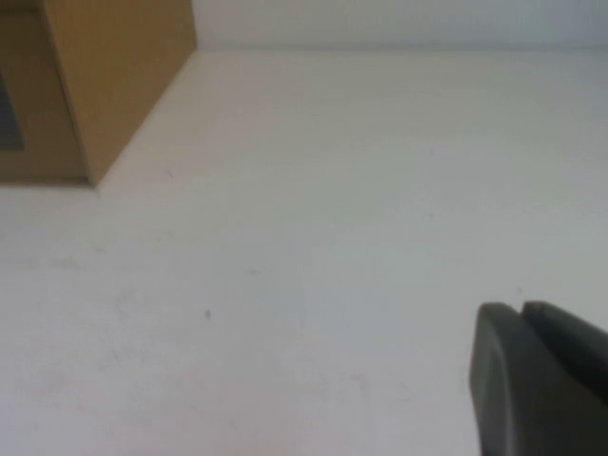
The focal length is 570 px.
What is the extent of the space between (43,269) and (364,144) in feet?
0.938

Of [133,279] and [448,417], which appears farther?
[133,279]

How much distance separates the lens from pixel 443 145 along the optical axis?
0.511 meters

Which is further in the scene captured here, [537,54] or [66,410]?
[537,54]

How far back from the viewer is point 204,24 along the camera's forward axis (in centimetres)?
73.6

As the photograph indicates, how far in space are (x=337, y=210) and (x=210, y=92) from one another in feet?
0.915

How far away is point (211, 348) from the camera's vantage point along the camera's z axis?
32.9 cm

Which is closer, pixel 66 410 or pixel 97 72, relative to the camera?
pixel 66 410

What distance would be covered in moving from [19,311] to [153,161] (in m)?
0.194

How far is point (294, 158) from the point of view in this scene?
1.667 feet

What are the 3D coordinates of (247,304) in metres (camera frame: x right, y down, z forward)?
(-0.030, 0.044, 0.357)

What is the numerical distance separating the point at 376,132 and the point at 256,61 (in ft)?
0.820

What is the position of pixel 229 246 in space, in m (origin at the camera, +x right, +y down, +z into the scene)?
(-0.047, 0.009, 0.406)

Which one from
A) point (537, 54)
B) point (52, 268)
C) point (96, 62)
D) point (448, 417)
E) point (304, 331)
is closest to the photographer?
point (448, 417)

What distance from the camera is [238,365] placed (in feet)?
1.044

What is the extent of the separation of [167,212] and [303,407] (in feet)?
0.706

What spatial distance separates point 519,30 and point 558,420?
746mm

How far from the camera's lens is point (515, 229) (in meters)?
0.402

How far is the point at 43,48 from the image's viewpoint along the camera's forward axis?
1.360 ft

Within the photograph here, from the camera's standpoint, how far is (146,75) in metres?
0.589

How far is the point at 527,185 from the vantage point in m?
0.449

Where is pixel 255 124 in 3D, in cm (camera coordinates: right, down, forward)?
(-4.1, -10.9, 56.8)

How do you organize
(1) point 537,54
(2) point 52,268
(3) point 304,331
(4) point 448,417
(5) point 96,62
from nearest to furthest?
(4) point 448,417 → (3) point 304,331 → (2) point 52,268 → (5) point 96,62 → (1) point 537,54
